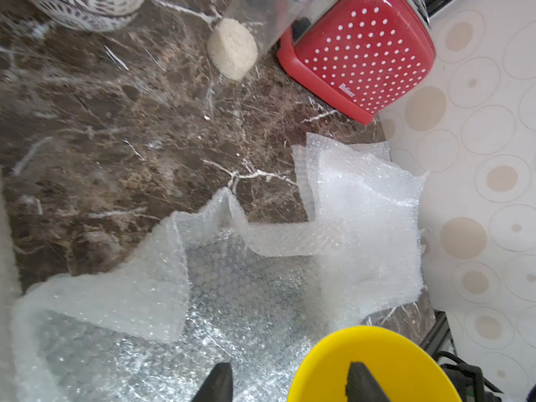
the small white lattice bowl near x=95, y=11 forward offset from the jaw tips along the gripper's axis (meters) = 0.203
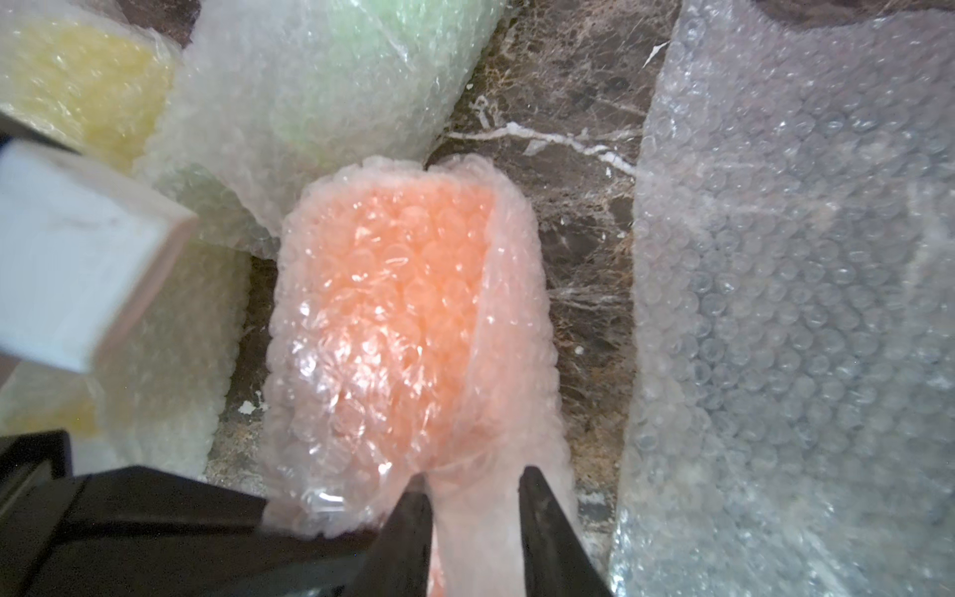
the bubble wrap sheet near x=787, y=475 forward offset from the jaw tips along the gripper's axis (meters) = 0.033
